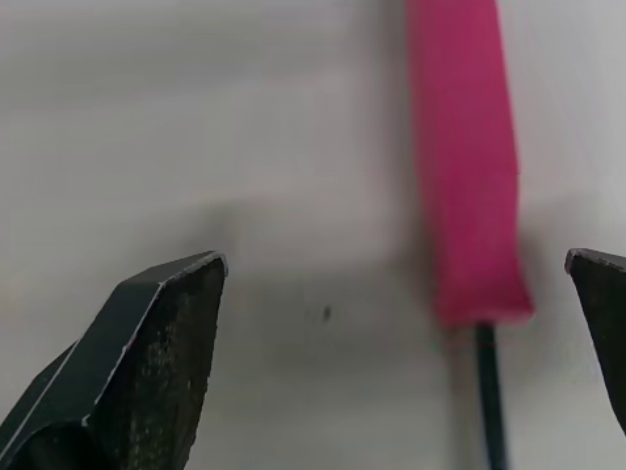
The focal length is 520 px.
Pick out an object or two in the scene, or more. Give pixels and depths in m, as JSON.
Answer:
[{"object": "pink-handled screwdriver", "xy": [465, 131], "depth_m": 0.106}]

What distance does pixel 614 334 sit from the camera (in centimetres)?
8.0

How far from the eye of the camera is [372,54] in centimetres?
12.3

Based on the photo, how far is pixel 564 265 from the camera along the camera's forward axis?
0.338 feet

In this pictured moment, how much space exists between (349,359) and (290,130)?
5.4 centimetres

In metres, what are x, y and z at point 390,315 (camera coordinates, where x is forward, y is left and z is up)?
(0.105, -0.016, -0.016)

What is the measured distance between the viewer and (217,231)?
0.374 ft

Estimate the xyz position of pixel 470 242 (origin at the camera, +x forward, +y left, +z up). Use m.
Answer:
(0.102, -0.032, -0.001)

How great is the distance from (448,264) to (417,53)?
0.050m

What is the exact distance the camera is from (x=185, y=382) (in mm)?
76

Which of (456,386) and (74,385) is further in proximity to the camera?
(456,386)

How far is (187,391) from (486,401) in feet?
0.189

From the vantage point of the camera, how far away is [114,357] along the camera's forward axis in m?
0.062

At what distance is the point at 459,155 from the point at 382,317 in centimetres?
3.7

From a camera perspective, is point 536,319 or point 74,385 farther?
point 536,319

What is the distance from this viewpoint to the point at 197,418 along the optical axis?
8.5 centimetres

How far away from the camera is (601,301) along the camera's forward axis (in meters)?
0.084

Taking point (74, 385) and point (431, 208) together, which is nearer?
point (74, 385)
